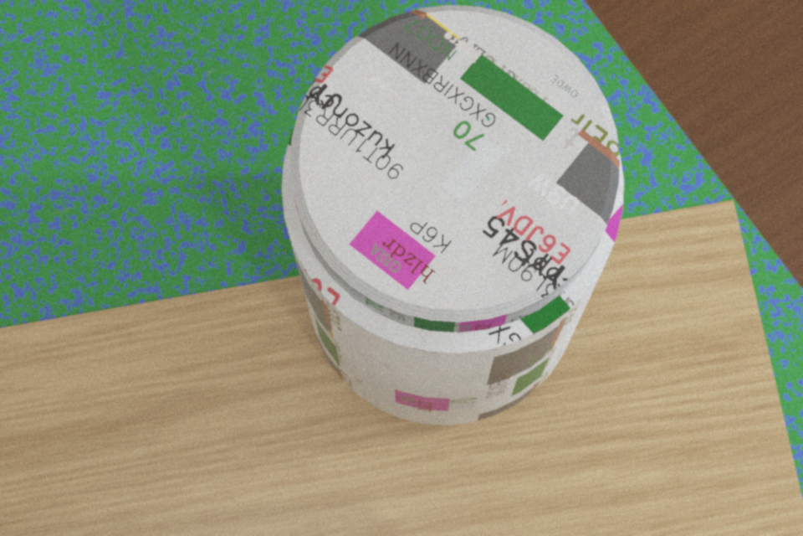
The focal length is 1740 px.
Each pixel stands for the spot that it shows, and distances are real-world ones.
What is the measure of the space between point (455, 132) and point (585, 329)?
0.448 ft

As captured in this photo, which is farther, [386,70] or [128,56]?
[128,56]

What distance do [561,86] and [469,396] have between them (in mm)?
96

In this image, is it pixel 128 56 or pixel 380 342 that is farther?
pixel 128 56

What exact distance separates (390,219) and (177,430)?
0.475 ft

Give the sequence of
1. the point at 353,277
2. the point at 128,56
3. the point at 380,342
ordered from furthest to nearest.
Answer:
the point at 128,56 → the point at 380,342 → the point at 353,277

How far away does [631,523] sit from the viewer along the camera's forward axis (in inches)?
18.33

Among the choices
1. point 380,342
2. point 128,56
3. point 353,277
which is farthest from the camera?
point 128,56

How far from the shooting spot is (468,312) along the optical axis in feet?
1.14

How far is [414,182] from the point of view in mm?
353

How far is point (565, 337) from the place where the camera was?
416 millimetres

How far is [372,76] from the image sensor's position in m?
0.36

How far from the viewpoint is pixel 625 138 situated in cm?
49.2

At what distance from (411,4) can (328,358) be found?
0.359 feet

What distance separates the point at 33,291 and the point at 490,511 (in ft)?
0.46

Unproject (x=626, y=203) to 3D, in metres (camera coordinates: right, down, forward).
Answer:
(0.063, -0.018, 0.488)

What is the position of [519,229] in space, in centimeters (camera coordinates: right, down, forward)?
(2.4, -0.8, 35.0)

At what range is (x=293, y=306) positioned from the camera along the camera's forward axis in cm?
48.0

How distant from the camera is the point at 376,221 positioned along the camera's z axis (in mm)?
351

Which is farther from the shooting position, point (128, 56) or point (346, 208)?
point (128, 56)

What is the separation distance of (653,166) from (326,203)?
16.4 centimetres

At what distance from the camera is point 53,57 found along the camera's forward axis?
1.635ft

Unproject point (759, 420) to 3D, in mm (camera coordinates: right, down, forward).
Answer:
(97, 41, 472)
